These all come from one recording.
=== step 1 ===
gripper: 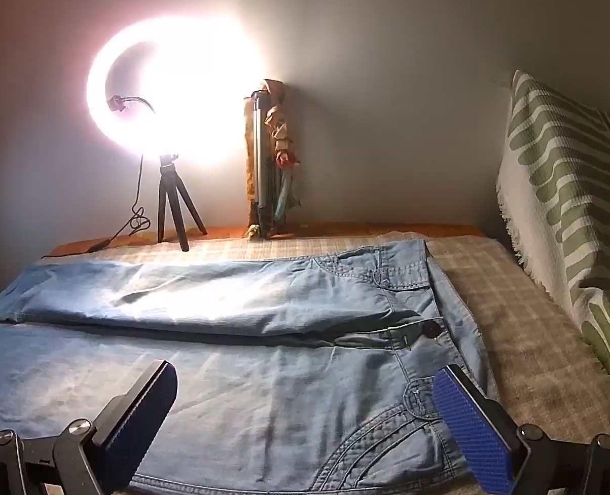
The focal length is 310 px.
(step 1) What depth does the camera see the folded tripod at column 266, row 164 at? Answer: I'd say 59.1 centimetres.
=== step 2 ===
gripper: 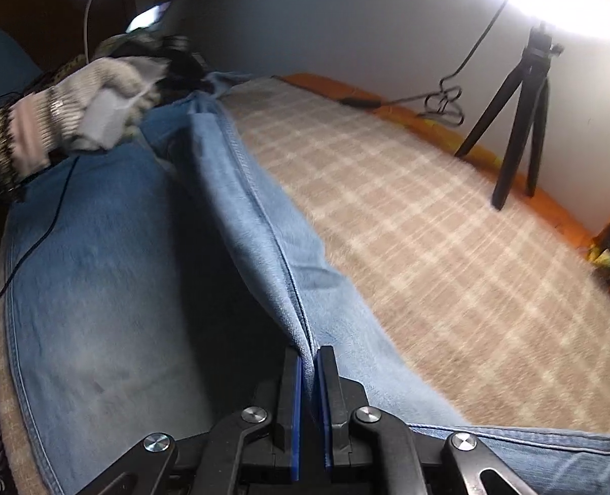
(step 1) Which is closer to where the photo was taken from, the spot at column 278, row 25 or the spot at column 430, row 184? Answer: I'd say the spot at column 278, row 25.
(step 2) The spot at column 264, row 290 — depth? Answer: Estimated at 13.6 centimetres.
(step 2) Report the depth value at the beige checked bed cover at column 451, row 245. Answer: Maybe 25.2 centimetres.
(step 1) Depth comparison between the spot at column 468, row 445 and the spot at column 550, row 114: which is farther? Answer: It would be the spot at column 550, row 114.
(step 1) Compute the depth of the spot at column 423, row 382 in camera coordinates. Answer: I'd estimate 29.1 centimetres.
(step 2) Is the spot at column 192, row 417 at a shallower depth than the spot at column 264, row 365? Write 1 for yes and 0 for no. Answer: 1
